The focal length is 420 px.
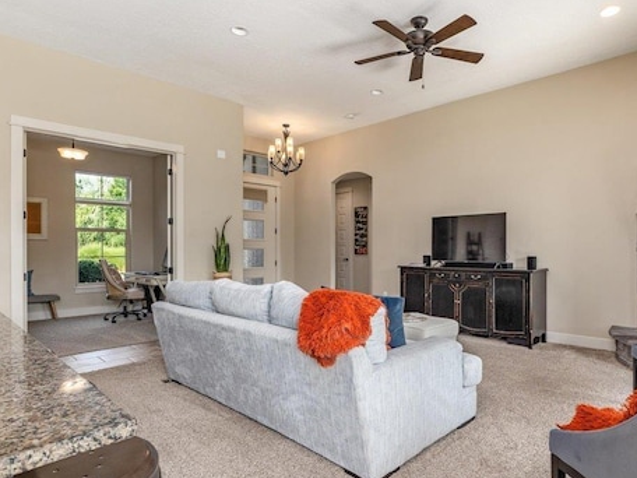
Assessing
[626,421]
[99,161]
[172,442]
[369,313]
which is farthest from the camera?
[99,161]

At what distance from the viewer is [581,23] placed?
3.45 meters

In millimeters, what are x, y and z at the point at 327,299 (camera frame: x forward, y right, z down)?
(2103, 54, 302)

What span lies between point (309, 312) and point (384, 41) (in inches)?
118

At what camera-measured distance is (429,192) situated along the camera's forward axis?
19.5 ft

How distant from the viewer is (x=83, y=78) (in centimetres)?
478

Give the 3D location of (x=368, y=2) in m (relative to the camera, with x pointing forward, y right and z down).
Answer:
(3.34, 0.41, -1.87)

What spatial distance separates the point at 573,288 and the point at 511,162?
1665mm

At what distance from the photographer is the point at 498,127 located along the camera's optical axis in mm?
5129

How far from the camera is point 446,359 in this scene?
91.9 inches

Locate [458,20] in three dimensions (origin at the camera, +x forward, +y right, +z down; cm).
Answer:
(291, 100, -154)

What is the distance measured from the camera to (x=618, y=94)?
13.5 ft

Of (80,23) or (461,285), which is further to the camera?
(461,285)

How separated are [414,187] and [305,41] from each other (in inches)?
111

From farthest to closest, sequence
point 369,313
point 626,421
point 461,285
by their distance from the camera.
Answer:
point 461,285 > point 369,313 > point 626,421

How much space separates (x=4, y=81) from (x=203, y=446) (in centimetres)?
394

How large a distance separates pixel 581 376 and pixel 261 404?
2.72m

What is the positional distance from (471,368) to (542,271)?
8.85 feet

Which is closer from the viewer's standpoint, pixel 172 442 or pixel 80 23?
pixel 172 442

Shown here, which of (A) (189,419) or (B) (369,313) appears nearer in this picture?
(B) (369,313)

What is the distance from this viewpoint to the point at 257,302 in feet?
8.67

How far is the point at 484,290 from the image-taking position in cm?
472

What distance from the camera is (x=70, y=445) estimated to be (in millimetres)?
651
